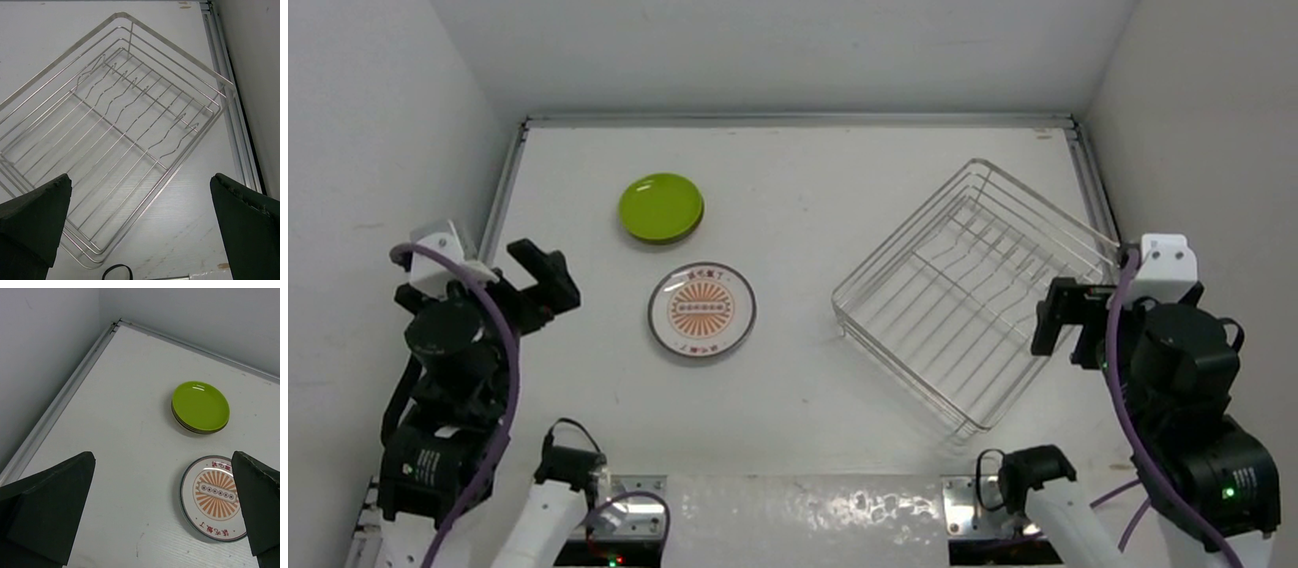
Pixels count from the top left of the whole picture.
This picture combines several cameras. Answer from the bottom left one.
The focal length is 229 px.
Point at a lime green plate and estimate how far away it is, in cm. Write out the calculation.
Pixel: (200, 403)
Edge pixels: (173, 392), (228, 419)
Span in the image = √((228 - 173)² + (419 - 392)²) = 61 px
Physical span ≈ 15.0 cm
Depth = focal length × physical span / span in the image = 229 × 15.0 / 61 = 56.3 cm
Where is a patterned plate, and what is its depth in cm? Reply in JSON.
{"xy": [213, 495], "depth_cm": 48.7}
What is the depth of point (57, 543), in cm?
10.2
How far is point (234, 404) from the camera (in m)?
0.64
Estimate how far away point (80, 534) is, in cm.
40.7
